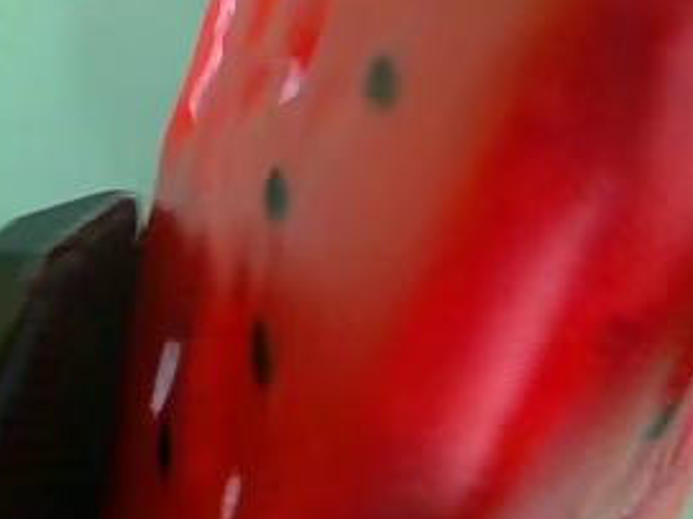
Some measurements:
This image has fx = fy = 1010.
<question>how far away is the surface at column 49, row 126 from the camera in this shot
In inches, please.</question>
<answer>4.4 inches</answer>
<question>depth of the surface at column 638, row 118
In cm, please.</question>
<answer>6.2 centimeters</answer>
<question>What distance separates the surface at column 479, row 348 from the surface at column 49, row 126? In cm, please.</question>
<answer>6.8 centimeters</answer>
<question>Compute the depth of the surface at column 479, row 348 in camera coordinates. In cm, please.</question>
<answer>6.2 centimeters</answer>
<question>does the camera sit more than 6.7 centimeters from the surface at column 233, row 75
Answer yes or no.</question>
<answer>yes</answer>
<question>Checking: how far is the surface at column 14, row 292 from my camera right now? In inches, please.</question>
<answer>2.8 inches</answer>
